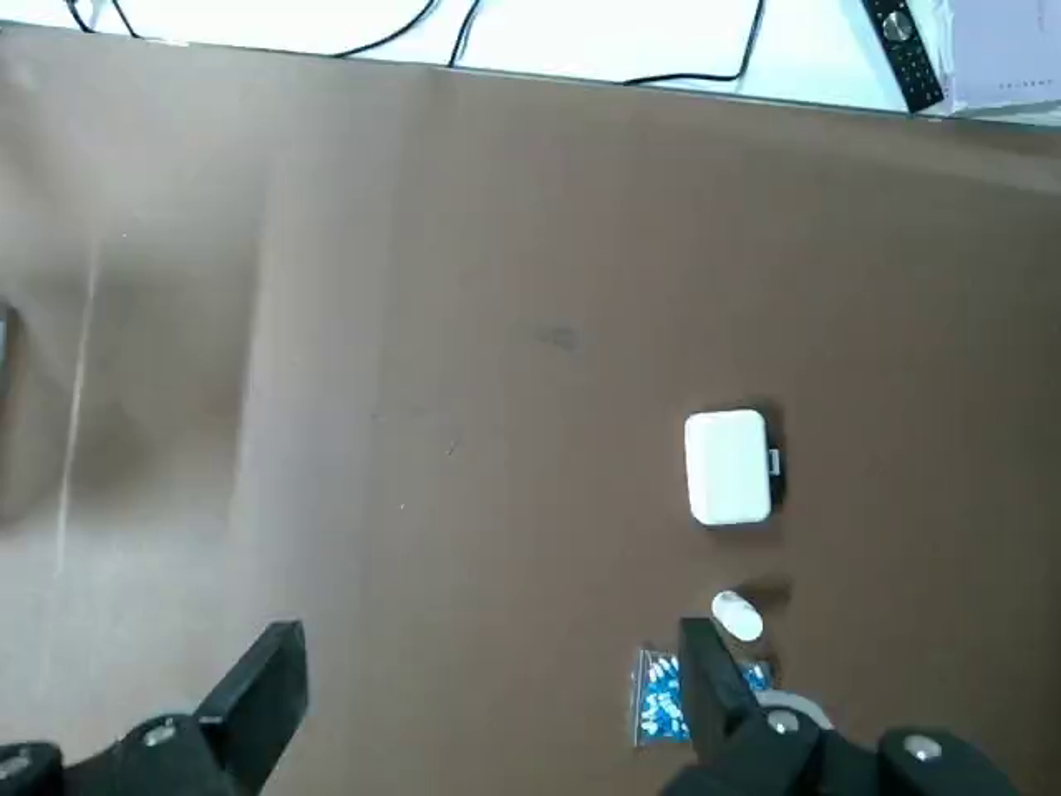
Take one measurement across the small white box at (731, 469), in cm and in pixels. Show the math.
True size ≈ 10.7 cm
Opposite edges: (727, 412), (736, 523)
Apparent size = √((736 − 727)² + (523 − 412)²) = 111 px
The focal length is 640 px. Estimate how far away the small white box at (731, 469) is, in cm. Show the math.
Depth = focal length × true size ÷ apparent size = 640 × 10.7 ÷ 111 = 61.7 cm
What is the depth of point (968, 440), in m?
0.659
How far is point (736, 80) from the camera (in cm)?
66.1
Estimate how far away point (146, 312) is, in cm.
63.4
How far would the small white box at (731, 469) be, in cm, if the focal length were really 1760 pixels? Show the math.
Depth = focal length × true size ÷ apparent size = 1760 × 10.7 ÷ 111 = 169.7 cm
